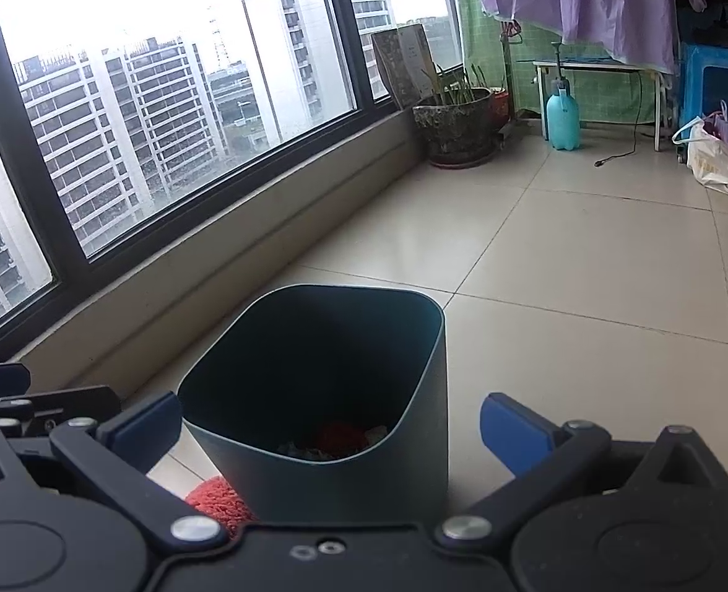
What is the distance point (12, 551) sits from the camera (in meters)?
0.041

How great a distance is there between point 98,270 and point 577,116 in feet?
5.073

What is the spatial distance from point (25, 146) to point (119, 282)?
0.331m

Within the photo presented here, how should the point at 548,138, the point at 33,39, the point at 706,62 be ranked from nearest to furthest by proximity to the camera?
the point at 33,39
the point at 706,62
the point at 548,138

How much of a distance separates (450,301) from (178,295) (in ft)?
1.880

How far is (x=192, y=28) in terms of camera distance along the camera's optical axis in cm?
94.0

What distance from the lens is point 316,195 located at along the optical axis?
125.7 cm

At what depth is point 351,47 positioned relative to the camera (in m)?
1.354

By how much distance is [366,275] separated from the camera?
1.102m

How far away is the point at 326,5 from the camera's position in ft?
4.170

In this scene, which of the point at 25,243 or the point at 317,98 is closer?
the point at 25,243

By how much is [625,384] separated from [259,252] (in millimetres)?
854

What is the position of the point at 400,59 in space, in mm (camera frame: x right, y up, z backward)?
(143, 870, -1554)

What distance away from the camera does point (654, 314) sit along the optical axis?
0.791 meters

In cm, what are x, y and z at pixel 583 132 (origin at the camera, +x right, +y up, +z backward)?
(90.7, 66.4, -166.9)

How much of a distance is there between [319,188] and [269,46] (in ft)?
1.429

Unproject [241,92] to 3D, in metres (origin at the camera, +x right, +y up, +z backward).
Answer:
(-0.317, 0.534, -1.105)

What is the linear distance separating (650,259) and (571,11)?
0.820 metres

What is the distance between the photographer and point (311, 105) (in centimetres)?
131.5

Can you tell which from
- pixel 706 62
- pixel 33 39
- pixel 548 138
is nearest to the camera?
pixel 33 39

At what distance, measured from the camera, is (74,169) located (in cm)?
79.3

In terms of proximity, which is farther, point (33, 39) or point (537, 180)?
point (537, 180)

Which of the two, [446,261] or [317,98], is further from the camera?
[317,98]
